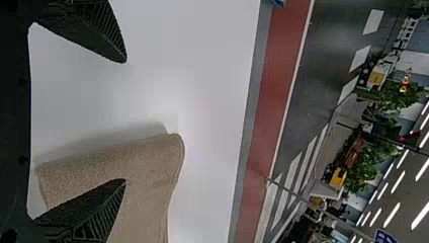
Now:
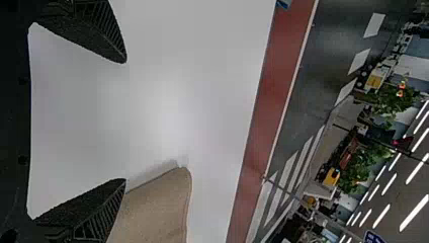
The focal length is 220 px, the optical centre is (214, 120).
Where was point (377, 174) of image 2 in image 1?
[385, 172]
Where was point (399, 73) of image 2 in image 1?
[401, 69]
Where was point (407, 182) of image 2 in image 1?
[416, 179]
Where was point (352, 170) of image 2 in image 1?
[359, 169]
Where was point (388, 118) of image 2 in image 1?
[392, 115]
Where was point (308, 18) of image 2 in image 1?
[305, 17]
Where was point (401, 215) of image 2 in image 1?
[412, 212]
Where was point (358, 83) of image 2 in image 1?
[360, 81]
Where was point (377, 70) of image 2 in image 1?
[379, 67]
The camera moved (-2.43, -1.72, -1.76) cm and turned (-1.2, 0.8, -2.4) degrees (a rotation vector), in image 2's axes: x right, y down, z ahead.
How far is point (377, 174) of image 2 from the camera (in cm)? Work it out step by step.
Same point in image 1: (385, 172)
Lens distortion: small
Corrected for the turn = (385, 172) rotated by (1.2, -0.8, 2.4) degrees = (377, 174)
Parallax in x = 377 − 377 = 0 px, too small to triangulate
Estimated depth ≈ 917.3 cm
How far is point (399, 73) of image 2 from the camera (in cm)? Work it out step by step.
Same point in image 1: (401, 69)
Lens distortion: small
Corrected for the turn = (401, 69) rotated by (1.2, -0.8, 2.4) degrees = (399, 73)
Parallax in x = 399 − 399 = 0 px, too small to triangulate
Estimated depth ≈ 1084.3 cm
